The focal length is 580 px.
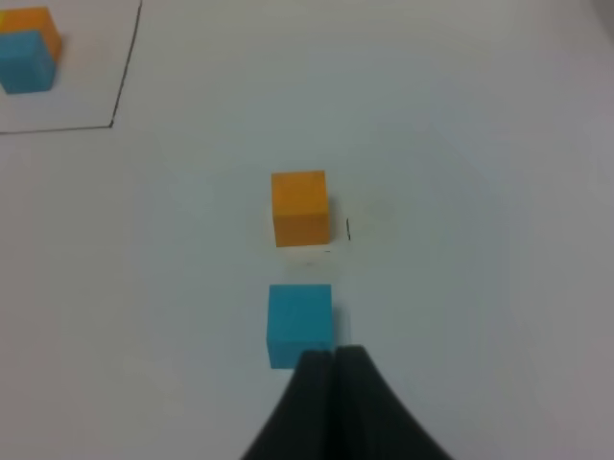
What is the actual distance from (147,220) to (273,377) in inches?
6.51

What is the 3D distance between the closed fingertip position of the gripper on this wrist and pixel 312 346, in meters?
0.23

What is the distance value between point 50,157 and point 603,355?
44.5cm

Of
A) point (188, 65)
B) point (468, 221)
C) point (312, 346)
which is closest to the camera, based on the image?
point (312, 346)

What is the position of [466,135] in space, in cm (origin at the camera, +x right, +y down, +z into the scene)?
(13.8, -8.4, 49.5)

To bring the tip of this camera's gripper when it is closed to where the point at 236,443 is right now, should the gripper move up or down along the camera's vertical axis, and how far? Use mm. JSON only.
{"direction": "down", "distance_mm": 93}

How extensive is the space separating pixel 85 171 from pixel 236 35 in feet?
0.70

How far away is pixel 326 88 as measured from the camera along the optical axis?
538mm

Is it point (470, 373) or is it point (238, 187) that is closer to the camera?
point (470, 373)

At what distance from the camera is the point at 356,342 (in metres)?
0.38

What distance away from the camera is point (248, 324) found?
1.287ft

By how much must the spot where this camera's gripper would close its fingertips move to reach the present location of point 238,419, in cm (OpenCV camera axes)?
(-4.5, 8.2, 23.3)

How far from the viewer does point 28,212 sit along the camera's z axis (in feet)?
1.50

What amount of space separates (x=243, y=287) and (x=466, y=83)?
0.29 meters

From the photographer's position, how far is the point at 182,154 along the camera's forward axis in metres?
0.49

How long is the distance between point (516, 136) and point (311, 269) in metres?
0.22

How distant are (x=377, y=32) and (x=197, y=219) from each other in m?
0.28

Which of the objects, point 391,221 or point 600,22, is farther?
point 600,22

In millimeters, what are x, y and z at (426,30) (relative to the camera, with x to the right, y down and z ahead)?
(123, -205, 587)

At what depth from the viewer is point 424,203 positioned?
451 millimetres

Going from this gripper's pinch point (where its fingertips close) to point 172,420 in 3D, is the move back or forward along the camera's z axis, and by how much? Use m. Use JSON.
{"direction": "forward", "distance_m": 0.234}

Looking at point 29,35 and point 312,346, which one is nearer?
point 312,346

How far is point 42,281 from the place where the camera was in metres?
0.42

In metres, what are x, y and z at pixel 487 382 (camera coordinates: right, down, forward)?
(0.113, 0.092, 0.360)

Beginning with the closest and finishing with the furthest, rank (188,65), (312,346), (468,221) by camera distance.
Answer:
(312,346) < (468,221) < (188,65)

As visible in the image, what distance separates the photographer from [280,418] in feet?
0.29

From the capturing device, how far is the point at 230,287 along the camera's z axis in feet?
1.35
